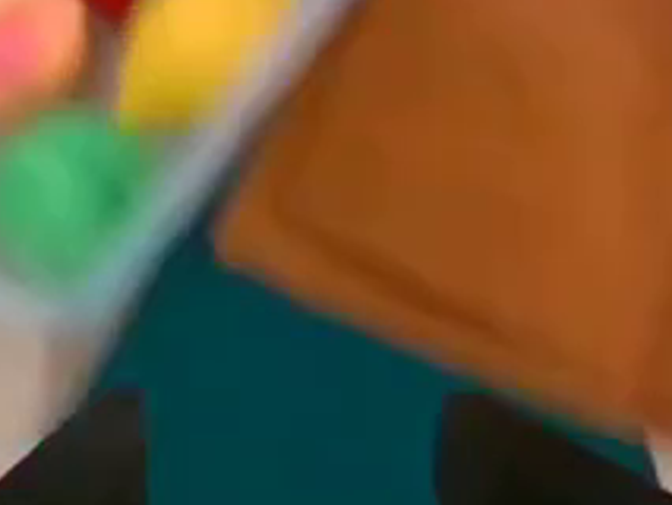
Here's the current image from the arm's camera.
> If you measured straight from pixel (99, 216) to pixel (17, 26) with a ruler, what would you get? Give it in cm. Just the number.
6.0
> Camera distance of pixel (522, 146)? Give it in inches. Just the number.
11.6
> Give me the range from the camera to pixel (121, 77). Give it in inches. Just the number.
12.0
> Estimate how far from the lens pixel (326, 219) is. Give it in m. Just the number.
0.290
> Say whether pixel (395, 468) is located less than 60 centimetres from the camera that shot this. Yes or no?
yes
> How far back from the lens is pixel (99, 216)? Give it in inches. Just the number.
10.1
